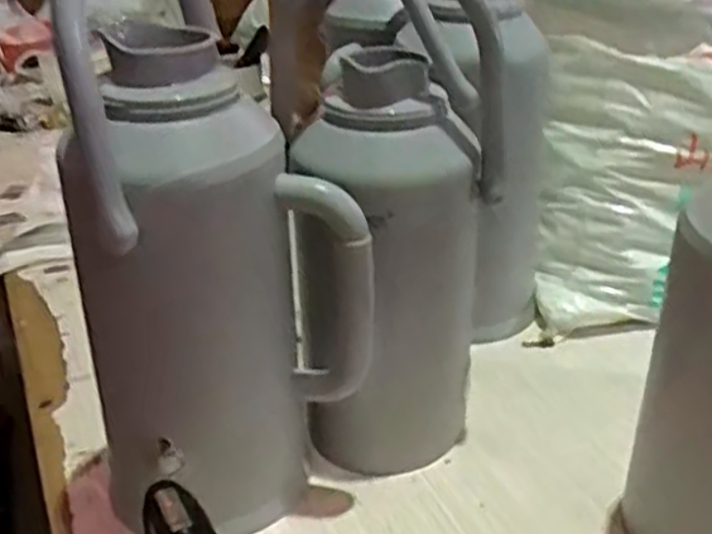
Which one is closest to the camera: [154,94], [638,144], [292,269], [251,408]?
[154,94]

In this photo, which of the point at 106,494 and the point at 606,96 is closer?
the point at 106,494

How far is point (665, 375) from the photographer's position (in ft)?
2.089

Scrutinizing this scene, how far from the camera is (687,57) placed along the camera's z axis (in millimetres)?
898

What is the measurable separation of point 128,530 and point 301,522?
142mm

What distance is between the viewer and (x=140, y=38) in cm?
58.0

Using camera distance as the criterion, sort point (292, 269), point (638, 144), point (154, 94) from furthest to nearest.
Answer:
point (638, 144), point (292, 269), point (154, 94)

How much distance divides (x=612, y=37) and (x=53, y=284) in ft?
2.409

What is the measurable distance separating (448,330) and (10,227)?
76.7cm

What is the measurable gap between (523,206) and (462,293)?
18.8cm

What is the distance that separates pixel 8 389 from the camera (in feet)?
4.039

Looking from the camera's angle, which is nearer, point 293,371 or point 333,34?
point 293,371

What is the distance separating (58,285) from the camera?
3.564ft

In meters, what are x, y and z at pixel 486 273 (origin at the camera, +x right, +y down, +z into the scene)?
(0.138, 0.007, 0.893)

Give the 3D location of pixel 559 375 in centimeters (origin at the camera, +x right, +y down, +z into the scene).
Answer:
(21.3, 11.3, 88.3)

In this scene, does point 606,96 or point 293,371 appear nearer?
point 293,371

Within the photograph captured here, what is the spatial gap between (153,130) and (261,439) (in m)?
0.288

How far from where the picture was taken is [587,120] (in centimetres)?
92.6

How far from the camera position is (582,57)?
2.933 ft

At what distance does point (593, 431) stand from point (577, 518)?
0.107 m

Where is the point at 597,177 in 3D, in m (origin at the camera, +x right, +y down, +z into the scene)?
(0.266, -0.099, 0.928)

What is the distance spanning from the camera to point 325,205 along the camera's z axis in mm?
592

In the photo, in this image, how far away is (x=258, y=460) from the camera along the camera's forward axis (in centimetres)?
72.0
